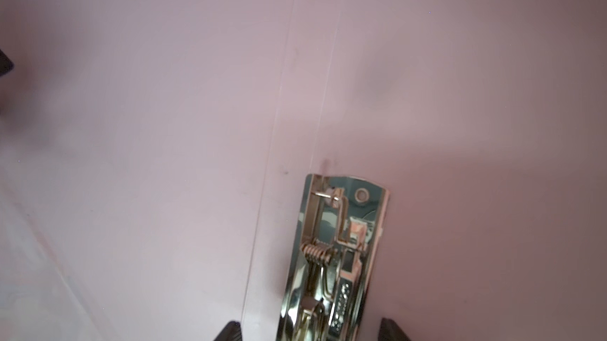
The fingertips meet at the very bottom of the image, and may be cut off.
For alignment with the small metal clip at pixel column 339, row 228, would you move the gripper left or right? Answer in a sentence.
The small metal clip at pixel column 339, row 228 lies to the gripper's right.
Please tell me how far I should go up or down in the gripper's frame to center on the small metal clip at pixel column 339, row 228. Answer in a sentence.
In the wrist view, the vertical jog that puts the tool tip in line with the small metal clip at pixel column 339, row 228 is 34 millimeters up.
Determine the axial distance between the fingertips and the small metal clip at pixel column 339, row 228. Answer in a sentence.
For the fingertips to be even with the small metal clip at pixel column 339, row 228, the arm must advance 20 millimeters.
